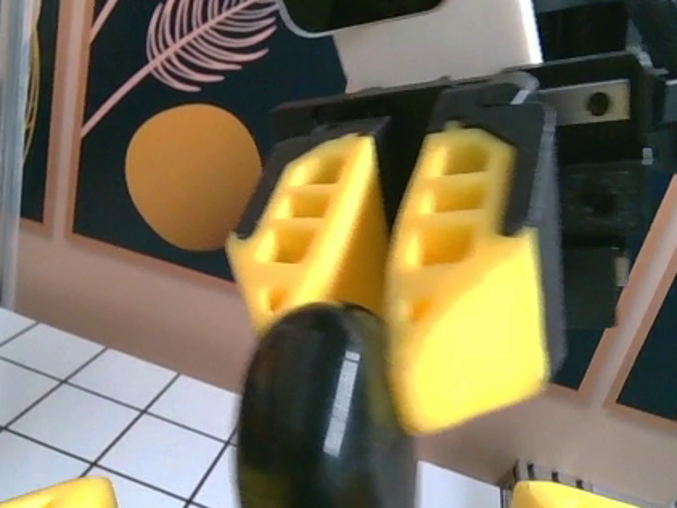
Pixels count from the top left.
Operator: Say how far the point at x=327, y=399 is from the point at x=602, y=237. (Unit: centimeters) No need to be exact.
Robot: 11 cm.
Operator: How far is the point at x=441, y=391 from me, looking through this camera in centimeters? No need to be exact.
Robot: 11 cm.
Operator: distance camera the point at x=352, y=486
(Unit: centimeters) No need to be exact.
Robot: 9 cm.
